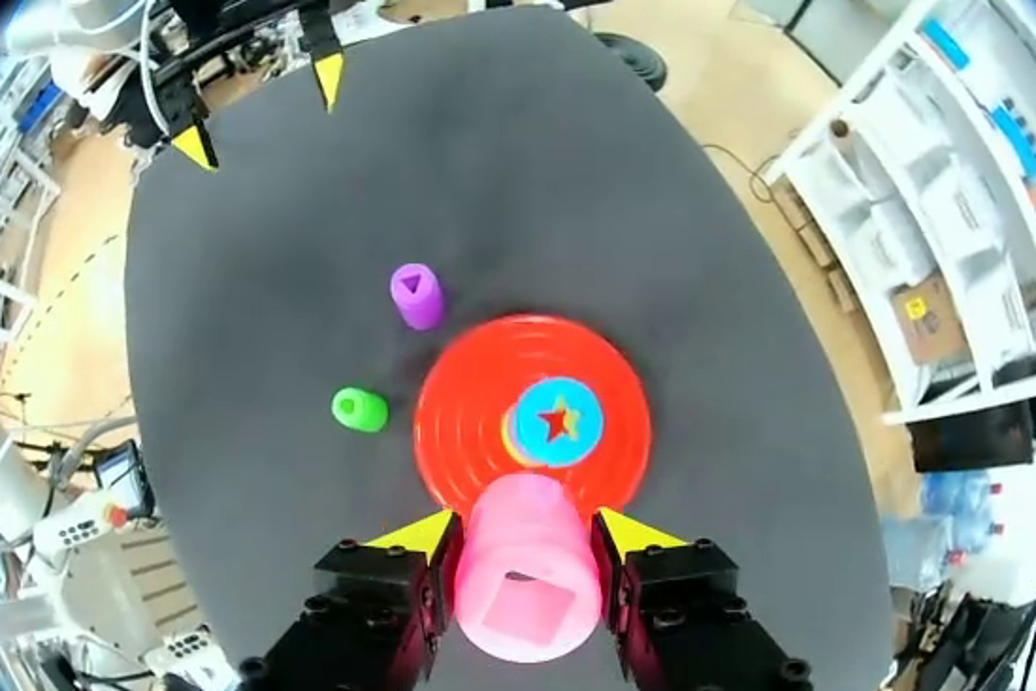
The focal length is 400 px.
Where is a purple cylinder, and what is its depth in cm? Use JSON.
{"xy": [419, 298], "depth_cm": 24.8}
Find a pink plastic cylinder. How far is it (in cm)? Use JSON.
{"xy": [528, 580], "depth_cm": 7.2}
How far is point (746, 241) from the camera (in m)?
0.344
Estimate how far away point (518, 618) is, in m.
0.070
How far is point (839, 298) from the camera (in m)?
1.195
